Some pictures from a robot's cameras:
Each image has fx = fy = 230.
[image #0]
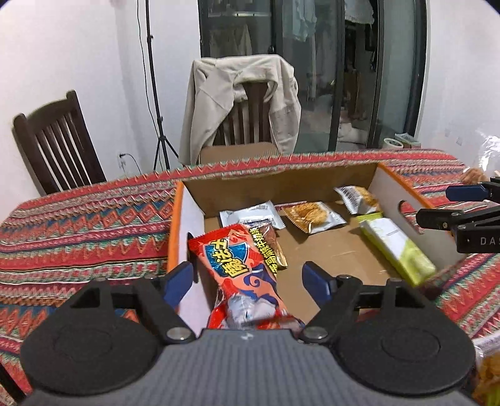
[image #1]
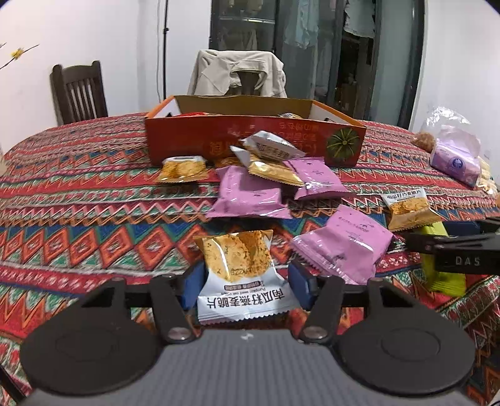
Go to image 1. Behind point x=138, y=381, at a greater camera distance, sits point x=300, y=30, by 74 inches.
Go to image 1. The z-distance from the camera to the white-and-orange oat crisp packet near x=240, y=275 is 6 inches.
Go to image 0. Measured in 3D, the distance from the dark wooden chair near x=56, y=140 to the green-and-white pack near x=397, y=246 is 38 inches.
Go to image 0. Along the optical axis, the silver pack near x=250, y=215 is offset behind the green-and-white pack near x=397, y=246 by 3 inches.
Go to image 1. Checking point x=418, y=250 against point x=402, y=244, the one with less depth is point x=418, y=250.
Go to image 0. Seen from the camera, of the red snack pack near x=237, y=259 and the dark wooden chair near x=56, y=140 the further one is the dark wooden chair.
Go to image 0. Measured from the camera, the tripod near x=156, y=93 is 51 inches away.
